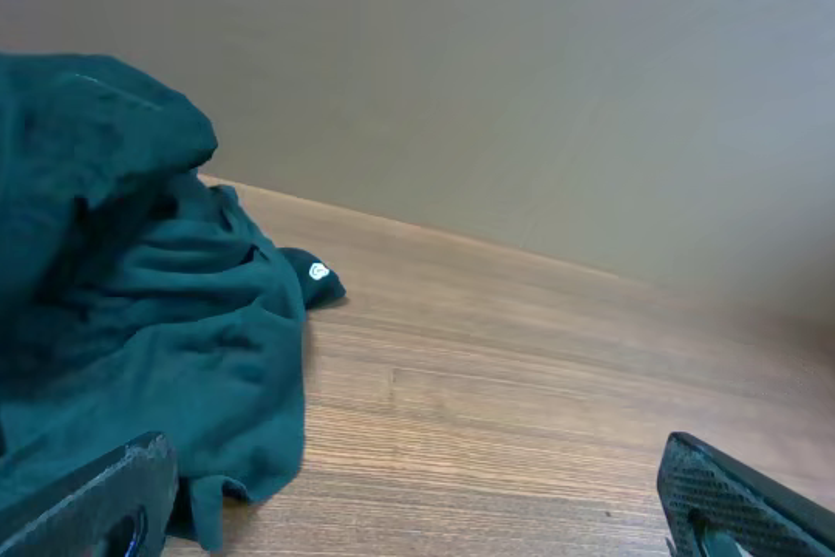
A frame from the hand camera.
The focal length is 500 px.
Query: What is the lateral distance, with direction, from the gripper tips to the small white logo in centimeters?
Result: left: 8.8 cm
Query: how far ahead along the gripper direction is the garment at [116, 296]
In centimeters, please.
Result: 17.3 cm
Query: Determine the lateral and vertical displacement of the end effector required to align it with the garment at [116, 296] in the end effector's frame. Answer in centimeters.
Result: left: 16.9 cm, down: 5.8 cm
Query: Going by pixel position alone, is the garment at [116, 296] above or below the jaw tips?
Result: above
